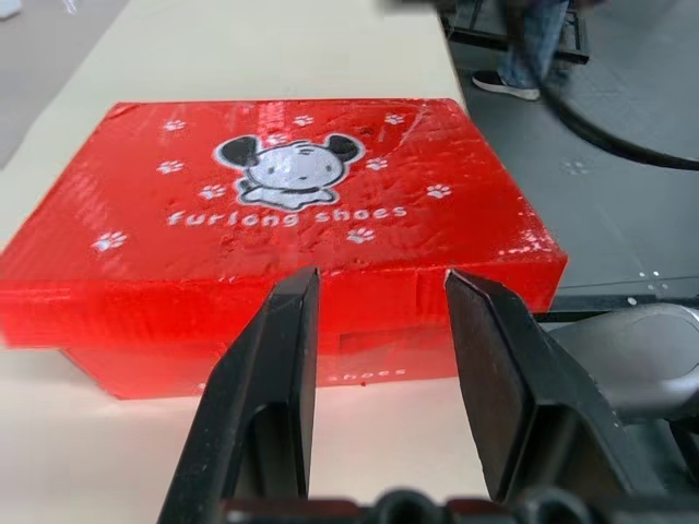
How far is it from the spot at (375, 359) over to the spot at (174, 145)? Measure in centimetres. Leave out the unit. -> 14.3
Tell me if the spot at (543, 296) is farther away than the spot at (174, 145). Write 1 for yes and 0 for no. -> 0
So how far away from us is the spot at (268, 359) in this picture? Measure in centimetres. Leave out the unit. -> 6.8
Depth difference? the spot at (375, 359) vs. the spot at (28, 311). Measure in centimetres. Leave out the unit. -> 5.6
